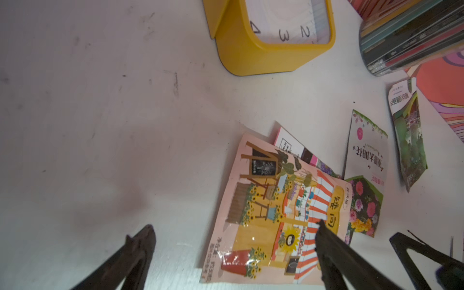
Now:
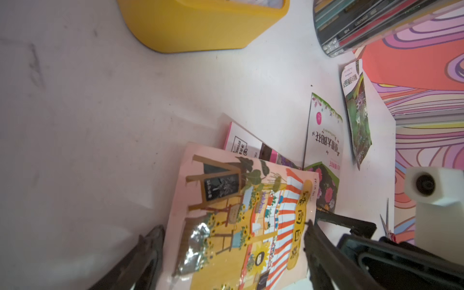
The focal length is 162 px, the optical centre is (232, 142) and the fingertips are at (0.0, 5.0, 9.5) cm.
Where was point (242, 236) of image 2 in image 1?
[275, 212]
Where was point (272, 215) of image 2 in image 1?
[303, 207]
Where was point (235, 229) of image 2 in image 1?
[270, 205]
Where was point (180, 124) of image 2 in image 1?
[244, 124]
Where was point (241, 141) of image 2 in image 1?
[287, 143]
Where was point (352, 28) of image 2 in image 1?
[400, 50]
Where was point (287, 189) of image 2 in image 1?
[317, 187]
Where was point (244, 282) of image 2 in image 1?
[276, 255]
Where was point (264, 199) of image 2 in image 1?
[295, 189]
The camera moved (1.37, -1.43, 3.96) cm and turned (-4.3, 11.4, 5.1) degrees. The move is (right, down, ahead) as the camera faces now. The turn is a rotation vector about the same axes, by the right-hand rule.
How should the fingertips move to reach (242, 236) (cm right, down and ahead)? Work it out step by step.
Match in image 1: (275, 212)
Lens distortion: small
Without the rotation = (275, 212) rotated by (4.3, -11.4, -5.1) degrees = (246, 193)
Disparity in y = 193 − 236 = -43 px
Pixels from centre = 193 − 142 = 51 px
Depth = (focal length × move down − pixels from centre × move ahead) / disparity = (162 × (-1.43) − 51 × 3.96) / (-43) = (-231.66 − 201.96) / (-43) = -433.62 / (-43) = 10.1 cm
Right of the camera ≈ 0.6 cm
Down from the camera ≈ 5.5 cm
Offset = (right, down, depth) − fingertips = (0.6, 5.5, 10.1) − (0.0, 5.0, 9.5) = (0.6, 0.5, 0.6) cm
Is that point where the fingertips would close? yes
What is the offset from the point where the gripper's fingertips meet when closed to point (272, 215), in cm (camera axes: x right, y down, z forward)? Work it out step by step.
Match in image 1: (303, 207)
Lens distortion: small
Without the rotation = (303, 207) rotated by (4.3, -11.4, -5.1) degrees = (270, 185)
Disparity in y = 185 − 215 = -30 px
Pixels from centre = 185 − 142 = 43 px
Depth = (focal length × move down − pixels from centre × move ahead) / disparity = (162 × (-1.43) − 43 × 3.96) / (-30) = (-231.66 − 170.28) / (-30) = -401.94 / (-30) = 13.4 cm
Right of the camera ≈ 3.3 cm
Down from the camera ≈ 5.6 cm
Offset = (right, down, depth) − fingertips = (3.3, 5.6, 13.4) − (0.0, 5.0, 9.5) = (3.3, 0.6, 3.9) cm
Is that point where the fingertips would close? no
